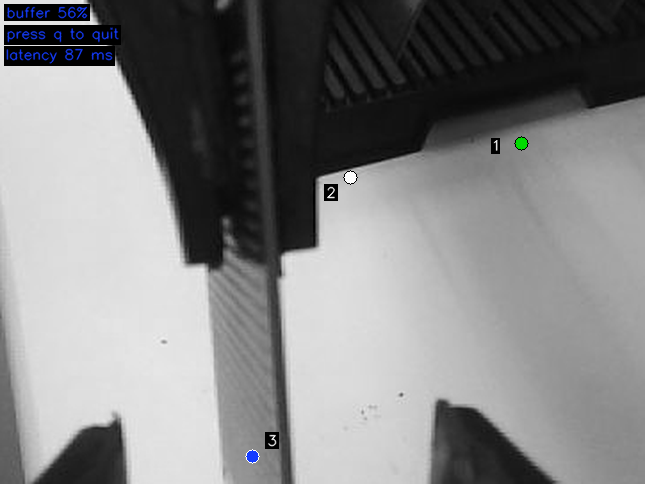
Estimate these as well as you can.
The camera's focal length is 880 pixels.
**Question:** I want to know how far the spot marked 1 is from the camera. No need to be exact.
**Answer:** about 42 centimetres

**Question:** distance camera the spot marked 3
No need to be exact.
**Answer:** about 14 centimetres

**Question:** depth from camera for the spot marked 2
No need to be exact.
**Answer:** about 40 centimetres

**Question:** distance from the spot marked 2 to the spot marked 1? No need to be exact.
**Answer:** about 8 centimetres

